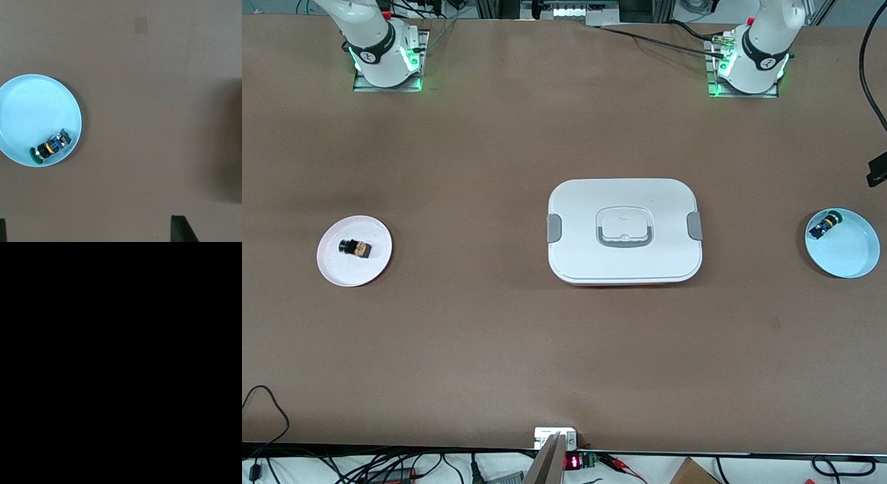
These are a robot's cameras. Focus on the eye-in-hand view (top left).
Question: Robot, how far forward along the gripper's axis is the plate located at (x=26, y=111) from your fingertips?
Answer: 39.6 cm

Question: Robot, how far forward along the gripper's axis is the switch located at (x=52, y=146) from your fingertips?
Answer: 36.2 cm

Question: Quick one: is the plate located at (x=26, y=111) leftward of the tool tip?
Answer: yes

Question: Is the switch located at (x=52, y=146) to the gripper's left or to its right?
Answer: left

